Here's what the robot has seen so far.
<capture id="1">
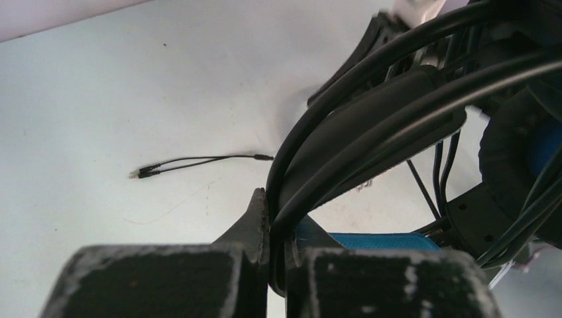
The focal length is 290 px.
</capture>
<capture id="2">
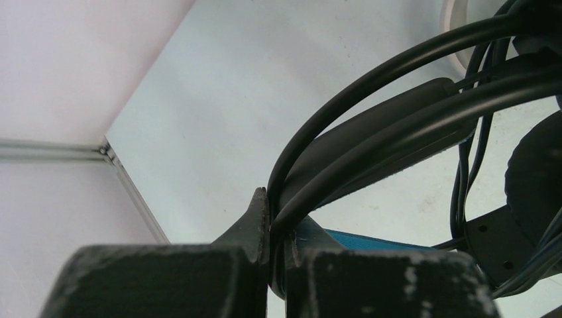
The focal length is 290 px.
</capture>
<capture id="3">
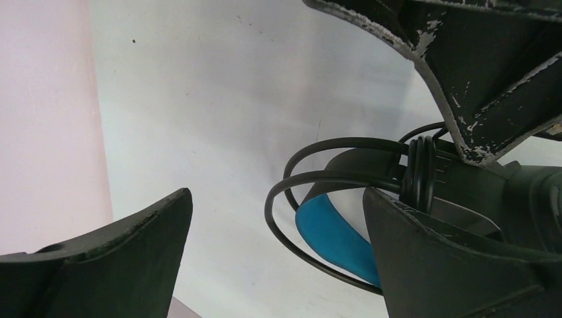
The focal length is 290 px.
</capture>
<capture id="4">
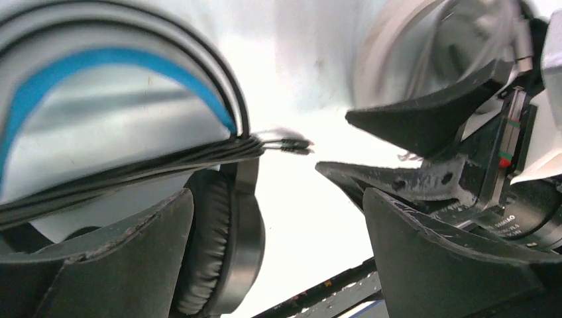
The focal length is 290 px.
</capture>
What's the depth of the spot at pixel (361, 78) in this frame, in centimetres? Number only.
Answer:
27.7
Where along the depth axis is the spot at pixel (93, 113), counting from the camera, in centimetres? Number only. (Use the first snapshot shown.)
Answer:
48.5
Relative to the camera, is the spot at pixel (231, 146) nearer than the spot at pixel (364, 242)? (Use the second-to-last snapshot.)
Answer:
no
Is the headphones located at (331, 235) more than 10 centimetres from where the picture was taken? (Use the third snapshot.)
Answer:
yes
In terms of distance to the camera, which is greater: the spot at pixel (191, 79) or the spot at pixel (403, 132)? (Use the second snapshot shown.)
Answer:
spot at pixel (191, 79)
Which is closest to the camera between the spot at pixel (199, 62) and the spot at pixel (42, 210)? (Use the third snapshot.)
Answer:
spot at pixel (199, 62)
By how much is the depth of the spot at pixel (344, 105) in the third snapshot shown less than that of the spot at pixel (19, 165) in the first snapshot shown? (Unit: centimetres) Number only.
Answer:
17.5
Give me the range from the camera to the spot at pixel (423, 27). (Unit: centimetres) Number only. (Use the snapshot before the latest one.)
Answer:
8.5
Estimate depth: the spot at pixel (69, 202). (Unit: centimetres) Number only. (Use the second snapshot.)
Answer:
54.7
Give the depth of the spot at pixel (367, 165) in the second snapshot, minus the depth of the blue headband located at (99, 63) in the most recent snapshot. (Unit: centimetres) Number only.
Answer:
-12.1
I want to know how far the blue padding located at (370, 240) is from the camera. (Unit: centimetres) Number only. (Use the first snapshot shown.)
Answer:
15.7
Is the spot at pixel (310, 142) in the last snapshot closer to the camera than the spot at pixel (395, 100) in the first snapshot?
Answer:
no
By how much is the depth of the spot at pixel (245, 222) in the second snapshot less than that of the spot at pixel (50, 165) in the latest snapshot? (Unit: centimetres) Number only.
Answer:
10.0
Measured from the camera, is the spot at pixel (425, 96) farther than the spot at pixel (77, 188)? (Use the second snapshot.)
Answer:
no
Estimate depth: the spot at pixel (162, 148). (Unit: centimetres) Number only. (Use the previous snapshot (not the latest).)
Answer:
41.5
